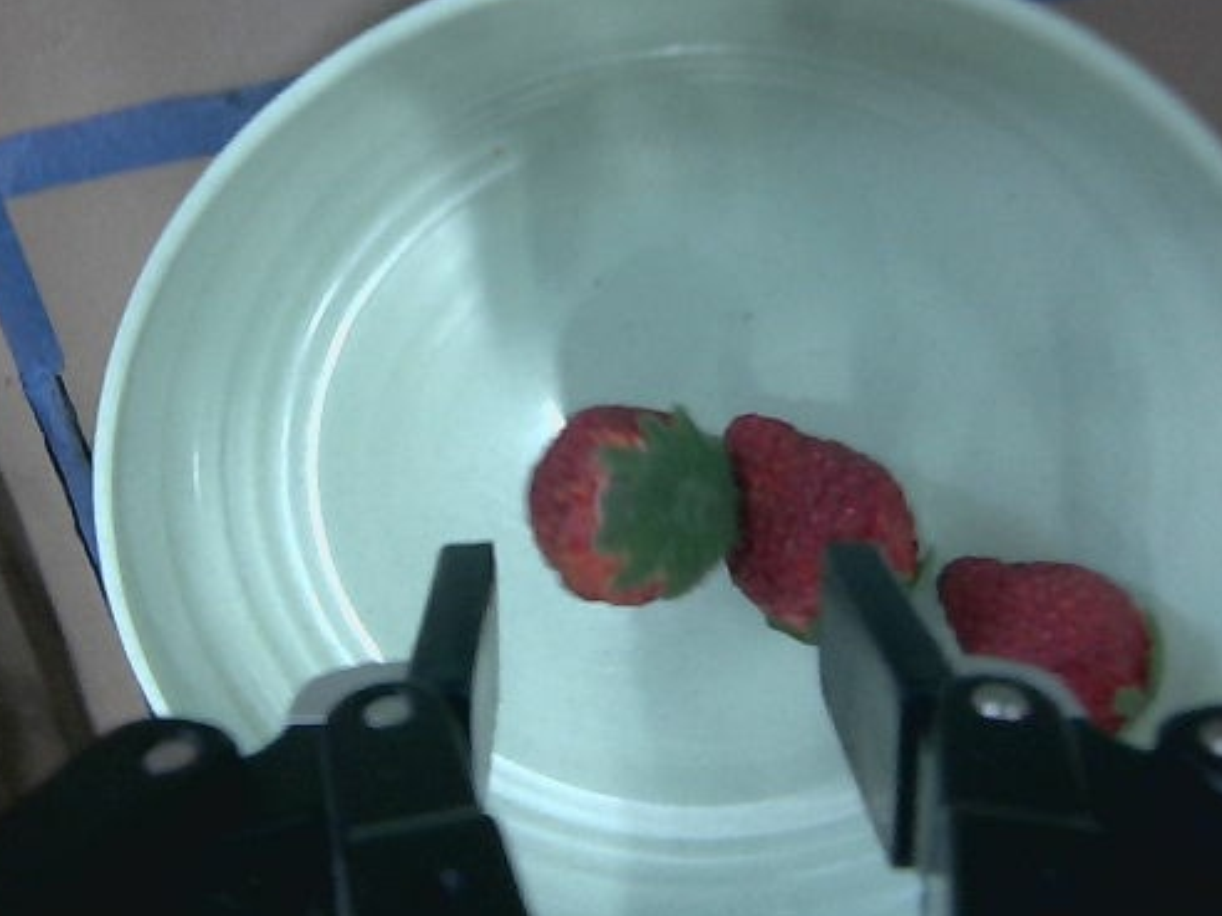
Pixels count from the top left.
1. width of the strawberry seen at column 634, row 492?
around 0.033 metres
2. From this vantage point, how far off is the plate seen at column 825, row 184?
around 0.178 metres
